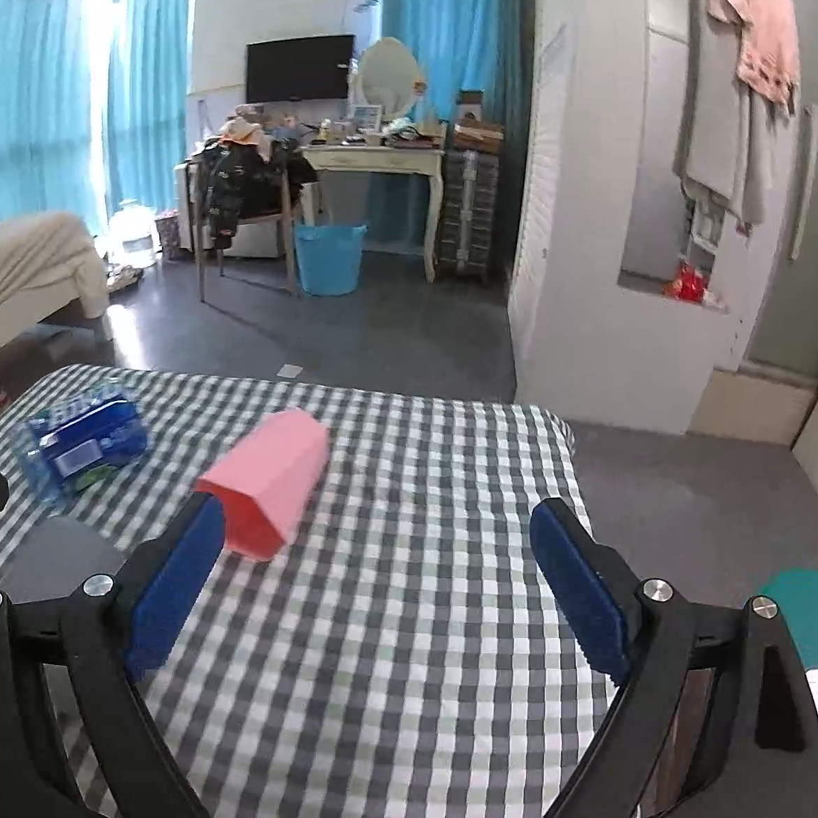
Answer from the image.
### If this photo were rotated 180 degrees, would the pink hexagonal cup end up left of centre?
no

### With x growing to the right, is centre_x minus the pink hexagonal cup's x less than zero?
no

